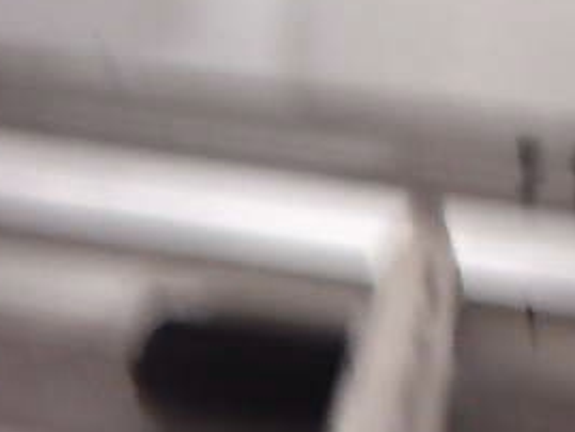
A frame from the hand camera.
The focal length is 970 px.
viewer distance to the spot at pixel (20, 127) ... 17.4 centimeters
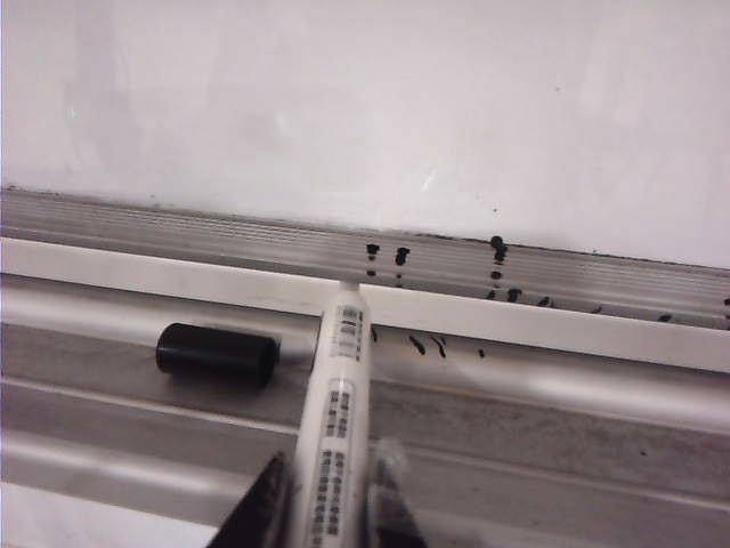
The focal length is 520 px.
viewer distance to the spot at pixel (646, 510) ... 11.7 centimeters
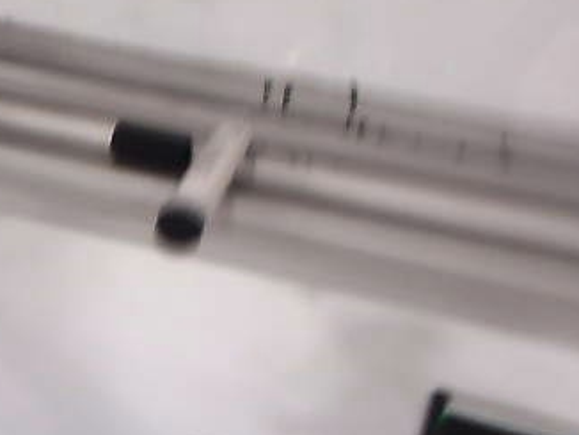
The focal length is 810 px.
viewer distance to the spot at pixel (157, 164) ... 32.6 centimeters
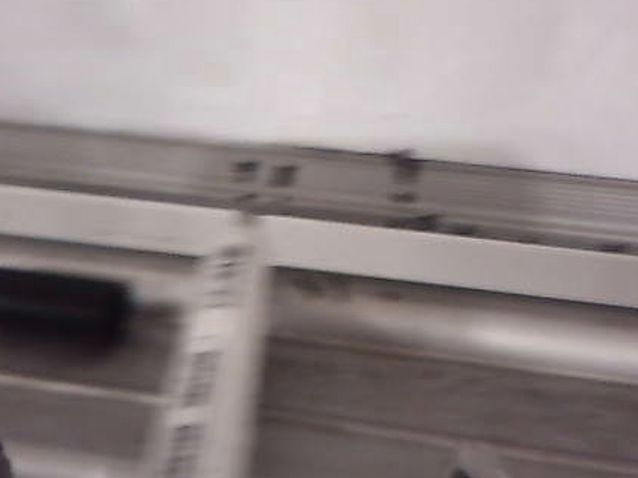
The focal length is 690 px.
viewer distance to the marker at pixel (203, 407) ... 11.3 centimeters
